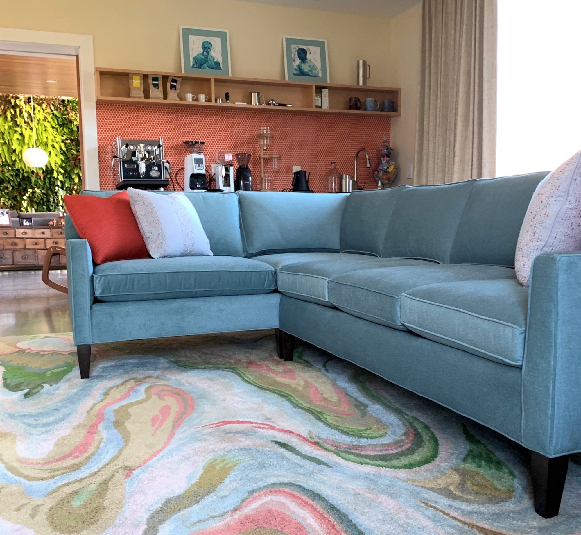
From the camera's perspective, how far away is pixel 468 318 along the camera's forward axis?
146cm

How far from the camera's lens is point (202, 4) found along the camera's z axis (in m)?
5.12

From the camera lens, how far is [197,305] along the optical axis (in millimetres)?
2514

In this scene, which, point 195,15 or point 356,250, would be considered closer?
point 356,250

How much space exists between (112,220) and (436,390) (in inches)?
68.8

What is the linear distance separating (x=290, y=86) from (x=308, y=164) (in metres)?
0.75

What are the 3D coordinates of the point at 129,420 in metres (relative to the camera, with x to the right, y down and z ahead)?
(-0.52, 0.49, 1.85)

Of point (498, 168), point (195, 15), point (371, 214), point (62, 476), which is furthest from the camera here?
point (195, 15)

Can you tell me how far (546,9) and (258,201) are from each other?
2.42 metres

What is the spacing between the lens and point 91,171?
492 cm

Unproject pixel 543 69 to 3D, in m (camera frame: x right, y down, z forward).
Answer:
(1.71, -1.34, 3.89)

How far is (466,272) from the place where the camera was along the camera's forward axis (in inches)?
77.8

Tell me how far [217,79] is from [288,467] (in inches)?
165

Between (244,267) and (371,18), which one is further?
(371,18)

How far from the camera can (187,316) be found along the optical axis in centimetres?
250

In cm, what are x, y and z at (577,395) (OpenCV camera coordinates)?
(62, 27, 124)

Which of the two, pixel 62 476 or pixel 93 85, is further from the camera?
pixel 93 85

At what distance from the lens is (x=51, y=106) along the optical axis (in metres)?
9.21

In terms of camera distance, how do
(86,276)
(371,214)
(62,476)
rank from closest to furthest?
(62,476) → (86,276) → (371,214)

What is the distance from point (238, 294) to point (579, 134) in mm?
2482

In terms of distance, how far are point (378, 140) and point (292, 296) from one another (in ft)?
11.8

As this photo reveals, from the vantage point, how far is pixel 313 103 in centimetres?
528

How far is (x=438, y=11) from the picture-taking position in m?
4.77
